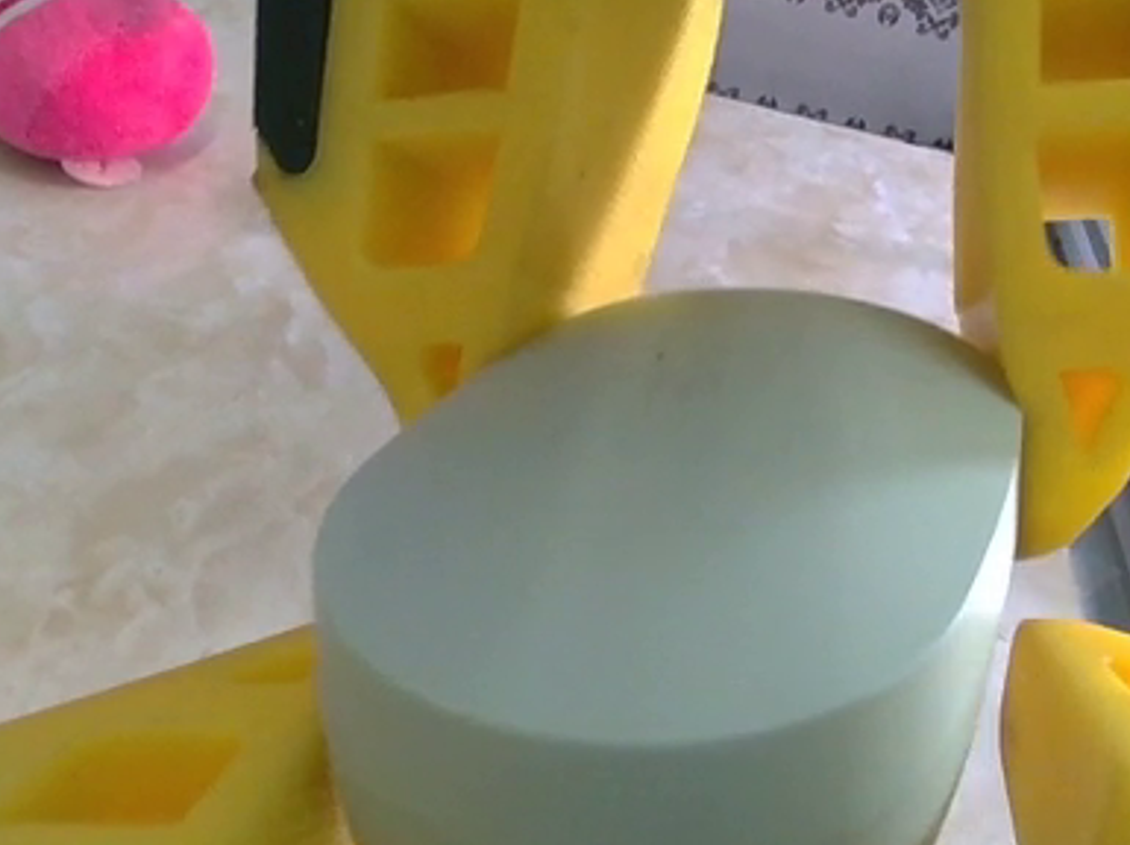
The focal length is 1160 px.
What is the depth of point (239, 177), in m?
0.480
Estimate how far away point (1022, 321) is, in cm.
8.3
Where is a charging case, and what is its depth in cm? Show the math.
Position in the image: (673, 611)
Edge pixels: (315, 619), (999, 619)
Span in the image = 999 - 315 = 684 px
Real span ~ 3.9 cm
Depth = focal length * real span / span in the image = 1160 * 3.9 / 684 = 6.6 cm
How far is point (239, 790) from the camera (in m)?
0.062
